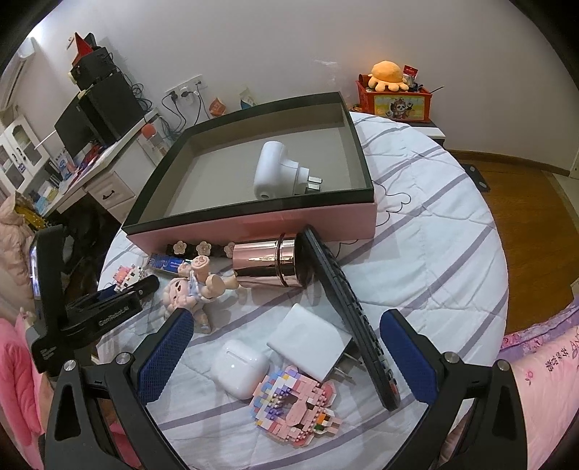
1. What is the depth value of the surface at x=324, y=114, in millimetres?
302 mm
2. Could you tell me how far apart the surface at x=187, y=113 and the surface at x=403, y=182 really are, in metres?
1.288 m
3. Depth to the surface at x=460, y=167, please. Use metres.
0.211 m
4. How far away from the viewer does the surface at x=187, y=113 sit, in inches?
40.9 in
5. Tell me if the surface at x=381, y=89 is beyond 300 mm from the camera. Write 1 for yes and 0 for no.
1
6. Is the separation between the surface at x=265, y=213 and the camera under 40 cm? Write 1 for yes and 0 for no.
1
